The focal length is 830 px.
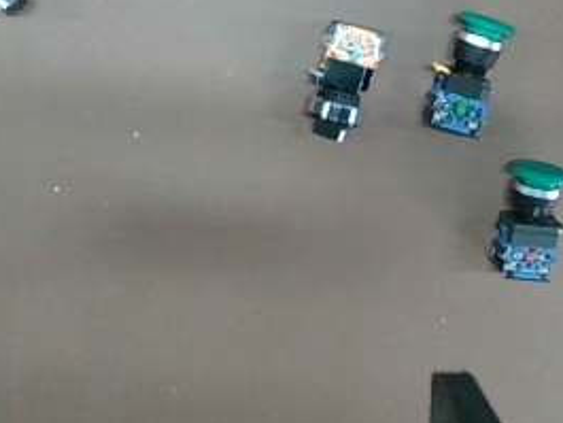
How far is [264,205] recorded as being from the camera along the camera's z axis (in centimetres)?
57.8

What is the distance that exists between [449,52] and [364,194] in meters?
0.11

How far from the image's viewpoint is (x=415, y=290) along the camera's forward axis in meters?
0.60

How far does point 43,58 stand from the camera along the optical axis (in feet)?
1.76

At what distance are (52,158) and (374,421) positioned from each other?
0.996 ft

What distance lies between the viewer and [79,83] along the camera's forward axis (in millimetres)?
543

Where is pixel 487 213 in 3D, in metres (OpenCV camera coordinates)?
(0.144, 0.000, 0.592)

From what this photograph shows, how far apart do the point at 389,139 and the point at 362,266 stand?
9.4 centimetres

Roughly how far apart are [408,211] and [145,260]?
7.39 inches

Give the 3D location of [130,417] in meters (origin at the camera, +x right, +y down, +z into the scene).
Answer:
(-0.111, 0.149, 0.620)

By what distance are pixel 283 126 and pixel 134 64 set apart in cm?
10.9

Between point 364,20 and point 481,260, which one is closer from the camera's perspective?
point 364,20

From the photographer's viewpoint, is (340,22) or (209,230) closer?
(340,22)

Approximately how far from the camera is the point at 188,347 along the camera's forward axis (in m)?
0.61

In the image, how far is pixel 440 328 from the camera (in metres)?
0.61

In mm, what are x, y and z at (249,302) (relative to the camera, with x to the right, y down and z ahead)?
(-23, 63, 599)

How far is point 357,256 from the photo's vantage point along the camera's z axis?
0.59 m

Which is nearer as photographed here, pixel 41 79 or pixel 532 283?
pixel 41 79

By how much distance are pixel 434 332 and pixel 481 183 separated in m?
0.11

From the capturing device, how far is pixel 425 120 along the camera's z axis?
0.57 meters

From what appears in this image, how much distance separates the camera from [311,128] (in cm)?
56.4
